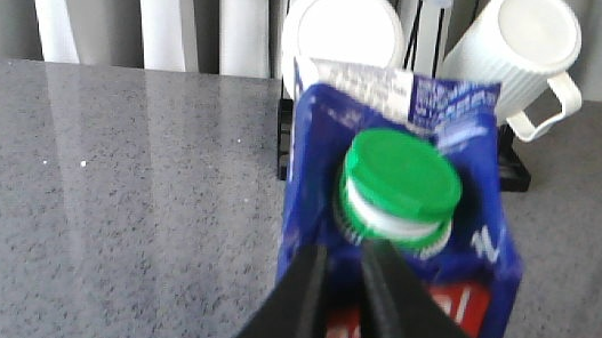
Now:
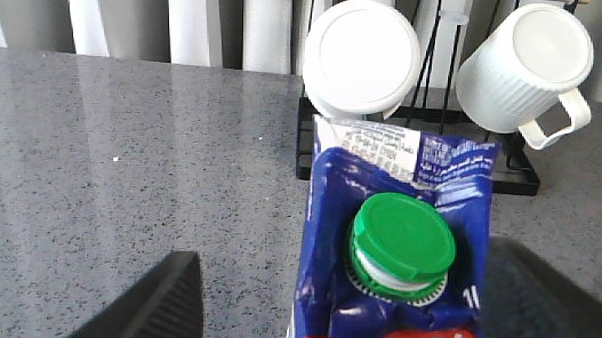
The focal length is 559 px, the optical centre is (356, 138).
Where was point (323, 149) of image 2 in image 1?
[306, 86]
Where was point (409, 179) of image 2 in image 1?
[403, 121]
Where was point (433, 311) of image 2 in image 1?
[438, 259]
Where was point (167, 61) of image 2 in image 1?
[140, 66]
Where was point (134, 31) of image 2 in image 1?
[104, 36]
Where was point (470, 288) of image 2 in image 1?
[480, 230]
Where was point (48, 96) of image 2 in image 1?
[12, 102]
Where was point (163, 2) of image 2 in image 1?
[135, 6]
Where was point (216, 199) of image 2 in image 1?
[191, 202]
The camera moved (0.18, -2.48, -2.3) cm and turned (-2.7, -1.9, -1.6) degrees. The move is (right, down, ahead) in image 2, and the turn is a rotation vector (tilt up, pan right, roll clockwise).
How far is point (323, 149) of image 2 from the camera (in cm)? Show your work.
Same point in image 1: (306, 86)
Lens distortion: small
With the camera's turn undone = (306, 86) rotated by (2.7, 1.9, 1.6) degrees = (326, 58)
Disparity in y = 58 − 149 = -91 px
Pixels from centre = 58 − 138 = -80 px
Depth = (focal length × move down − pixels from centre × move ahead) ÷ disparity = (559 × (-2.48) − (-80) × (-2.3)) ÷ (-91) = (-1386.32 − 184) ÷ (-91) = -1570.32 ÷ (-91) = 17.3 cm
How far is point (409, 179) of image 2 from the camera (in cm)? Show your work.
Same point in image 1: (403, 121)
Lens distortion: small
With the camera's turn undone = (403, 121) rotated by (2.7, 1.9, 1.6) degrees = (423, 96)
Disparity in y = 96 − 179 = -83 px
Pixels from centre = 96 − 138 = -42 px
Depth = (focal length × move down − pixels from centre × move ahead) ÷ disparity = (559 × (-2.48) − (-42) × (-2.3)) ÷ (-83) = (-1386.32 − 96.6) ÷ (-83) = -1482.92 ÷ (-83) = 17.9 cm
